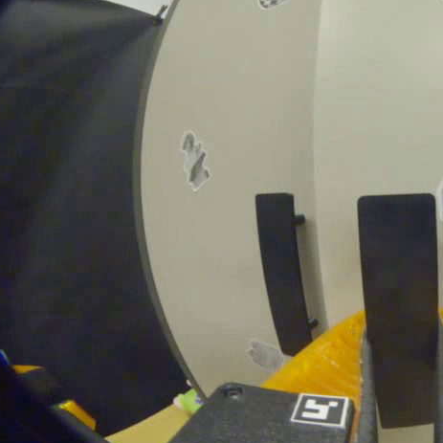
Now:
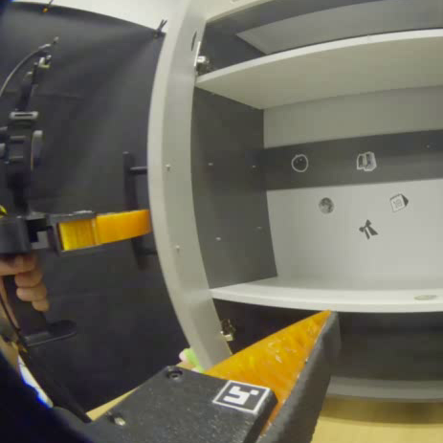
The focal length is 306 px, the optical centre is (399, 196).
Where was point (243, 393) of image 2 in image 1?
on the gripper
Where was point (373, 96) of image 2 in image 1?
hidden
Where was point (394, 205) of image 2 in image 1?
hidden
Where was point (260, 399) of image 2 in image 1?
on the gripper
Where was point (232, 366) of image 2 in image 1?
on the gripper
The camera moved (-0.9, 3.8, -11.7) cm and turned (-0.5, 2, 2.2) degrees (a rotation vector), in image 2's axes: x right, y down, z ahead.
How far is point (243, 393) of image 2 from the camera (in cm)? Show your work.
Same point in image 1: it moves with the camera, so can't triangulate
Depth ≈ 6.3 cm
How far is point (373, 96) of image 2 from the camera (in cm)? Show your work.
Same point in image 1: hidden, so can't triangulate
Depth ≈ 60.0 cm
